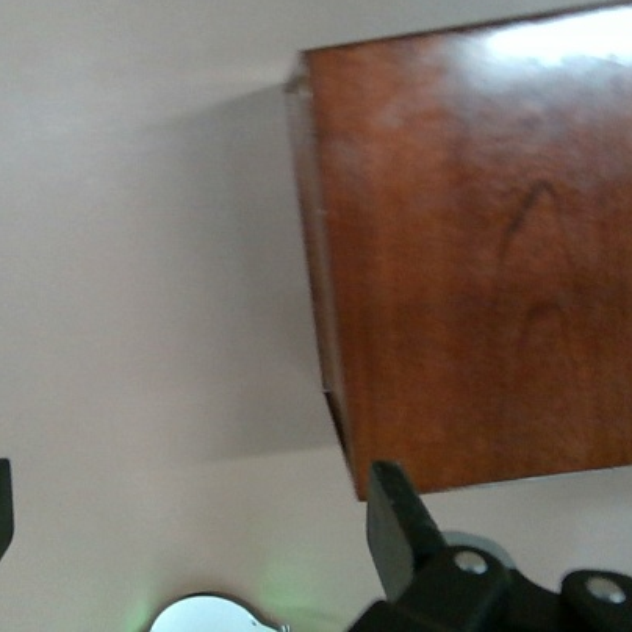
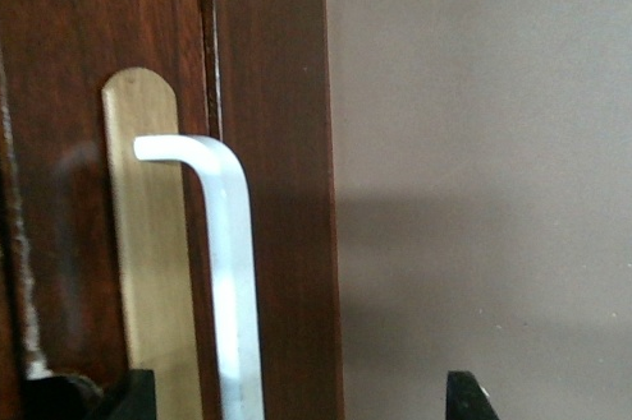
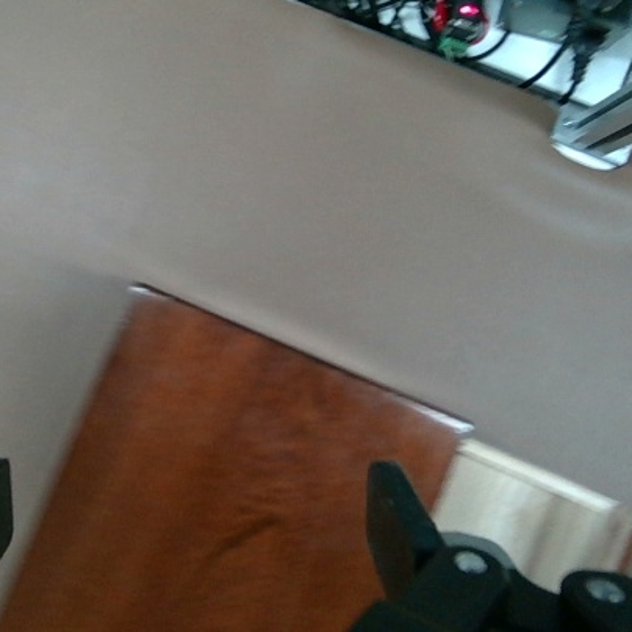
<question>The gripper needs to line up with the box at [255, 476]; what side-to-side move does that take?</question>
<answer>For the box at [255, 476]: 30 millimetres right.</answer>
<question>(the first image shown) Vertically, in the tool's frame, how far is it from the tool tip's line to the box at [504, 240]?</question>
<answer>55 millimetres up relative to the gripper axis.</answer>
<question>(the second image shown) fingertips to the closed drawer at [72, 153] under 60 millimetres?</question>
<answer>No</answer>
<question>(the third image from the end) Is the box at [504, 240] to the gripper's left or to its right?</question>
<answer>The box at [504, 240]? right.</answer>
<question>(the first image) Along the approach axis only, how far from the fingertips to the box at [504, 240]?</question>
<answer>About 276 millimetres along the axis.</answer>
